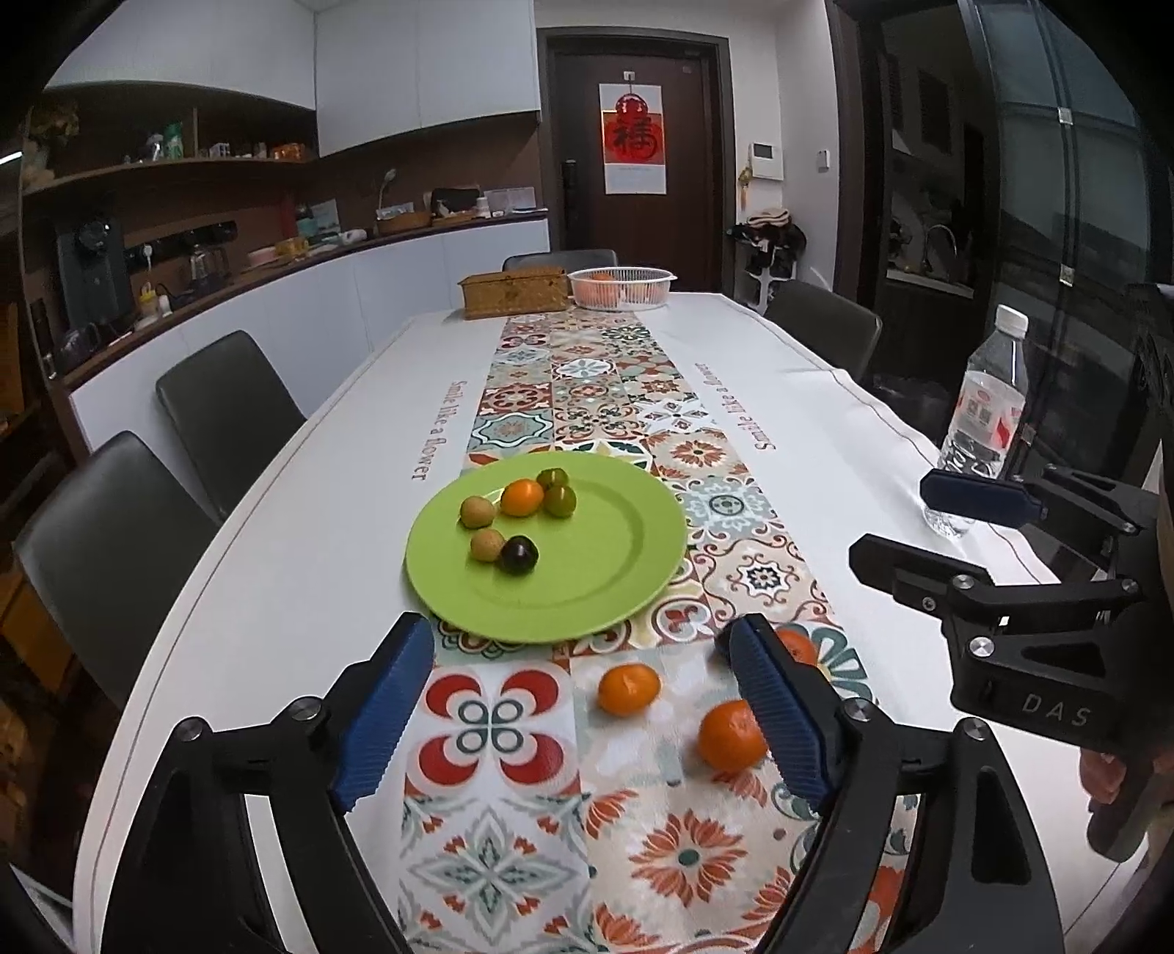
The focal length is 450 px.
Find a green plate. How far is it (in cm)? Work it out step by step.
Pixel: (605, 561)
Edges: (406, 547), (684, 547)
Size in the image = 684 - 406 = 278 px
Physical size: about 21.2 cm
Depth = focal length * physical size / size in the image = 450 * 21.2 / 278 = 34.3 cm
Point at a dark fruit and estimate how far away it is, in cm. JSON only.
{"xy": [519, 555], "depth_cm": 31.8}
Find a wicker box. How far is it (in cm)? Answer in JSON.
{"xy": [527, 289], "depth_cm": 98.1}
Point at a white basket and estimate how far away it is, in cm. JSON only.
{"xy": [629, 289], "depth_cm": 95.1}
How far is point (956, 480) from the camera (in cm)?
14.0
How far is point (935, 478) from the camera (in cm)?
14.9
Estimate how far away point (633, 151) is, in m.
1.844
